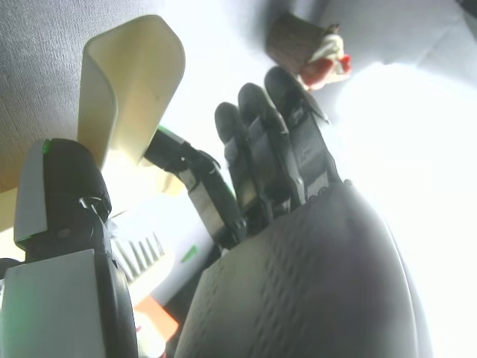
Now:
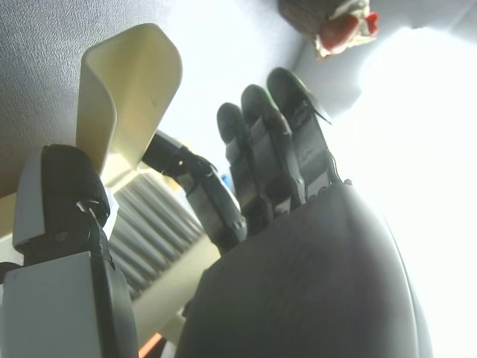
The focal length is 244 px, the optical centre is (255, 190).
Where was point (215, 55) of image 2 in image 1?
[210, 92]
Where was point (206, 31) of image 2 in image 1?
[202, 75]
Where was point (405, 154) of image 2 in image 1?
[384, 171]
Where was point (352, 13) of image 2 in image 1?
[328, 56]
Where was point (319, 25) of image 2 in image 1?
[300, 67]
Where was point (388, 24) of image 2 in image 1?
[362, 60]
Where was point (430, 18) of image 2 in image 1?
[398, 55]
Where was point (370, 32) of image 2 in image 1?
[345, 71]
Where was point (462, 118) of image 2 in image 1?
[432, 140]
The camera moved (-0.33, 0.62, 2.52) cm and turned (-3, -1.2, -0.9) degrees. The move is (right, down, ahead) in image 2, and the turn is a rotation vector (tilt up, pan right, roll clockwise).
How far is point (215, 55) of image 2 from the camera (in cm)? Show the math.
Match in image 1: (210, 92)
Lens distortion: small
Corrected for the turn = (210, 92) rotated by (3, 1.2, 0.9) degrees = (216, 77)
Shift in y = 77 - 55 = 22 px
Pixels from centre = 77 - 190 = -113 px
Depth = (focal length * move down - pixels from centre * move ahead) / shift = (244 * 0.62 - (-113) * 2.52) / 22 = (151.28 - (-284.76)) / 22 = 436.04 / 22 = 19.8 cm
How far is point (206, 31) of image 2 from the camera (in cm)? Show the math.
Match in image 1: (202, 75)
Lens distortion: small
Corrected for the turn = (202, 75) rotated by (3, 1.2, 0.9) degrees = (208, 59)
Shift in y = 59 - 31 = 28 px
Pixels from centre = 59 - 190 = -131 px
Depth = (focal length * move down - pixels from centre * move ahead) / shift = (244 * 0.62 - (-131) * 2.52) / 28 = (151.28 - (-330.12)) / 28 = 481.4 / 28 = 17.2 cm
